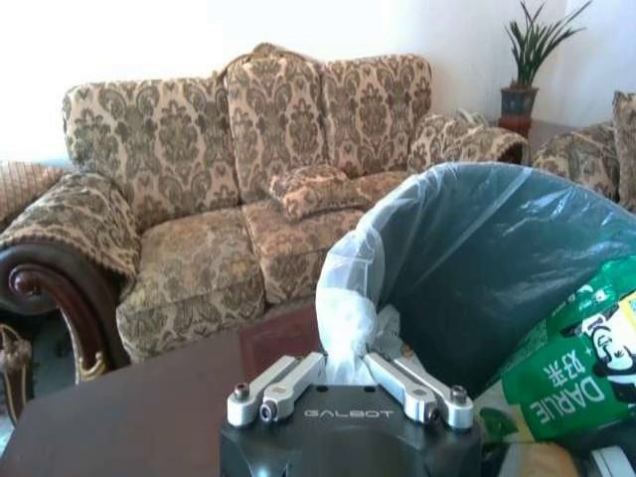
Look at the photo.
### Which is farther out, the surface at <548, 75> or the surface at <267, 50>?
the surface at <548, 75>

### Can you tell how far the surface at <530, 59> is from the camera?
around 2.38 m

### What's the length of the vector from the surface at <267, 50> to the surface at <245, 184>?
around 0.61 m

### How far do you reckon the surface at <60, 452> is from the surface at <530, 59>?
around 3.02 m

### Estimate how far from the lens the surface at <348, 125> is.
around 1.92 m

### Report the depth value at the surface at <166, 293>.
around 1.18 m

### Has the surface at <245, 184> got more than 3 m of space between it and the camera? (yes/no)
no

